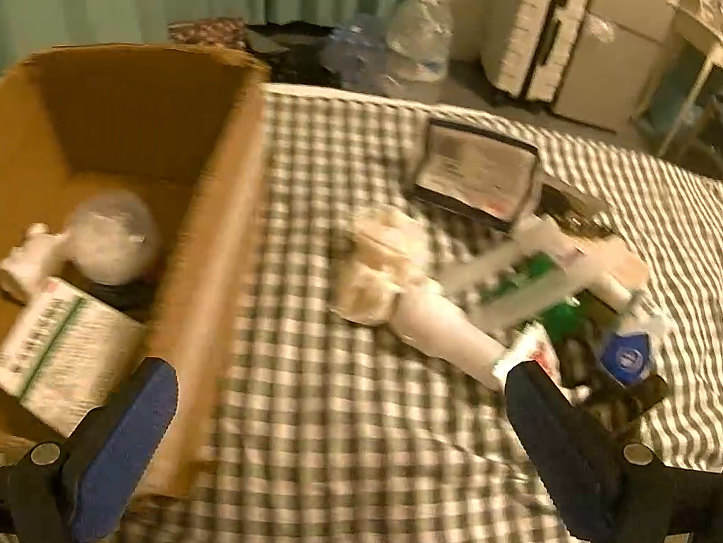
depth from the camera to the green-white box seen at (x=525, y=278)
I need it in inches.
Roughly 13 in
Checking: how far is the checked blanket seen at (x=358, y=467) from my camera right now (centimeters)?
Roughly 25 cm
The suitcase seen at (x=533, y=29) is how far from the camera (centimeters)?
Roughly 137 cm
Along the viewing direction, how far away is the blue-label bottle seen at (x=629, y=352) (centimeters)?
Roughly 28 cm
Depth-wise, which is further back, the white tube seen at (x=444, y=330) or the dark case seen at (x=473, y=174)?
The dark case
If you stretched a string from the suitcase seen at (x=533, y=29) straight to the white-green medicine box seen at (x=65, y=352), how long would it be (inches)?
Roughly 67 in
